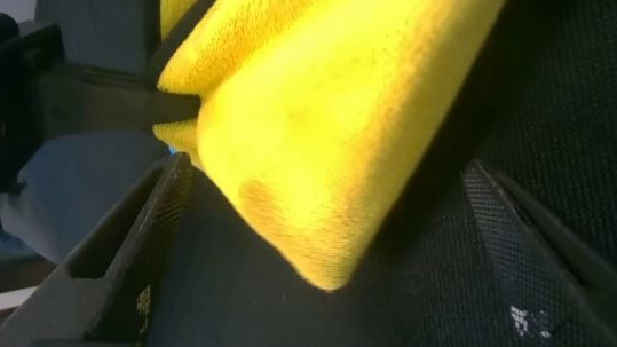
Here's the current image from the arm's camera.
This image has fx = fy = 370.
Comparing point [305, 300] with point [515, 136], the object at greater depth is point [305, 300].
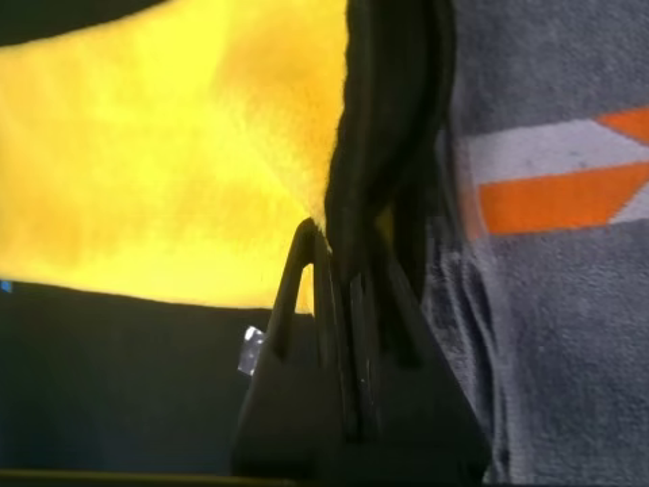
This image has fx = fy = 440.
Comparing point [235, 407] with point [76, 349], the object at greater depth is point [76, 349].
